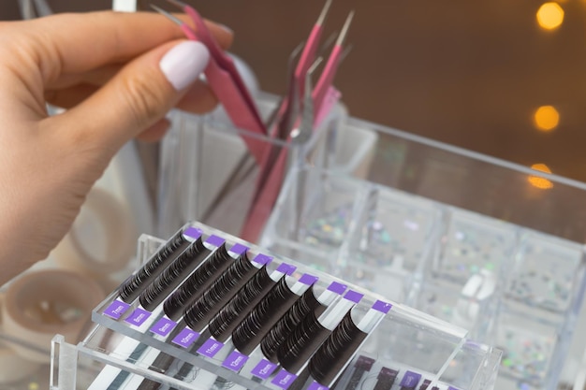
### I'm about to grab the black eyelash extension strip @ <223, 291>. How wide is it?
0.8 centimetres.

